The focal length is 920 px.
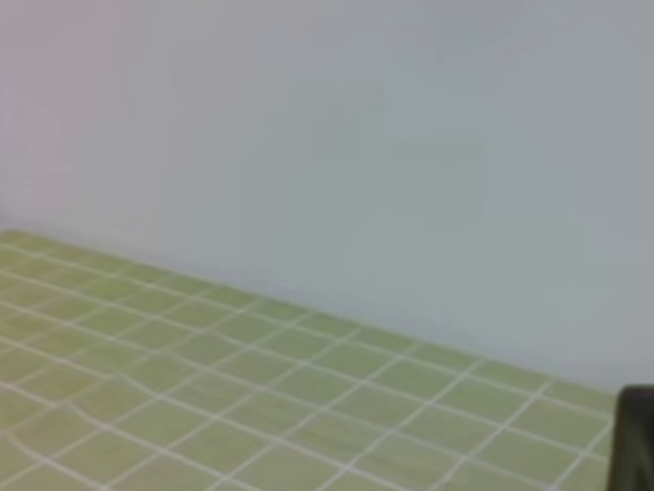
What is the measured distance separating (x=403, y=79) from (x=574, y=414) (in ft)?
0.710

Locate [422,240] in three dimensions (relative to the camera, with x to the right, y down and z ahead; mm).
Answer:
(60, -3, 581)

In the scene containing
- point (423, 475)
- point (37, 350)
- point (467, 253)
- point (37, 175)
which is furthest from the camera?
point (37, 175)

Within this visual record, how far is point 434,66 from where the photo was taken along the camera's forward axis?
21.01 inches

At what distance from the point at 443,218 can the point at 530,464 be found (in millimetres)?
169

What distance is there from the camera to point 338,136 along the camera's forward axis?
0.595 meters

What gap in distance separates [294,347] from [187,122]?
0.191m

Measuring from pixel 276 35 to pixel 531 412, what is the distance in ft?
0.934

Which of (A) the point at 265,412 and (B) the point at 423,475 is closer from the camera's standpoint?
(B) the point at 423,475

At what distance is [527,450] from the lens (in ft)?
1.544

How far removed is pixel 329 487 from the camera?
0.450 m

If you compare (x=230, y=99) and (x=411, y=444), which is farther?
(x=230, y=99)

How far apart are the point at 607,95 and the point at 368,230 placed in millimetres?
187

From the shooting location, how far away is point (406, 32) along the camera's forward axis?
53.8 cm

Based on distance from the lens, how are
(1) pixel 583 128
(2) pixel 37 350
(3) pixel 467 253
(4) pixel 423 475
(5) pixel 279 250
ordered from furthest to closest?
(5) pixel 279 250, (2) pixel 37 350, (3) pixel 467 253, (1) pixel 583 128, (4) pixel 423 475

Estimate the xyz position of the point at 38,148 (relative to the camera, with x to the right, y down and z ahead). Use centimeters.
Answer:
(-24.4, -8.2, 80.3)

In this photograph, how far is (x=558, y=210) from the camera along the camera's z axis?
515 millimetres

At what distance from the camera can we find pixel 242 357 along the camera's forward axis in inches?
23.21

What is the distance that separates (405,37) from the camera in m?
0.539

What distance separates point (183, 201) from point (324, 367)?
207 mm

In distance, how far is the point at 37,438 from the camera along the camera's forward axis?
0.511 meters

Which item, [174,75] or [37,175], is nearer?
[174,75]

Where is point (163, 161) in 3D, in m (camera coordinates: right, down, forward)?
(-0.123, -0.063, 0.708)
